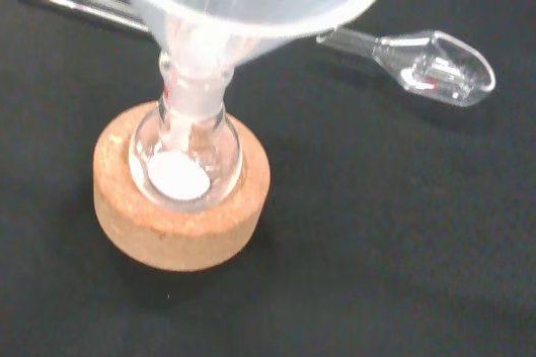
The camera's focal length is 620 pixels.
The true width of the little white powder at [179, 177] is 2.5 cm.
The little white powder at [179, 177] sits 26.2 cm from the camera.
